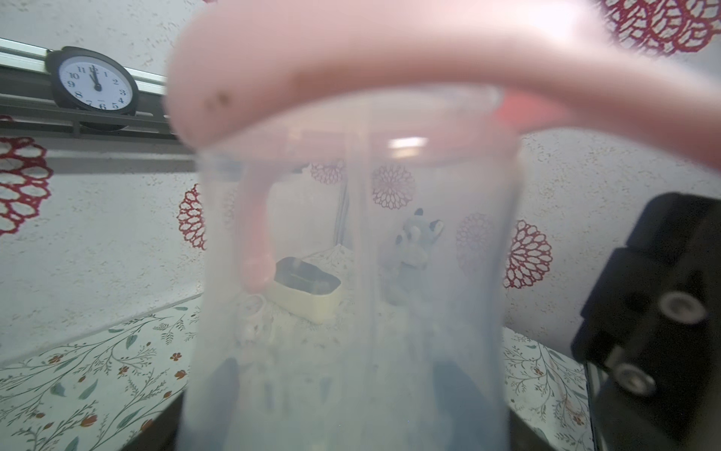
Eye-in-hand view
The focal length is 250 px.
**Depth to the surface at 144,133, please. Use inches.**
17.3 inches

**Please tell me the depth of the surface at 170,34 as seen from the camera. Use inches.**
18.1 inches

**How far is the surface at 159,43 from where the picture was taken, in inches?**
17.7 inches

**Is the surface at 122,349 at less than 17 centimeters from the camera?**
no

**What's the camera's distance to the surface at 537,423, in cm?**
41.0 centimeters

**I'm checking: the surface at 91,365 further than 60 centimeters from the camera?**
no

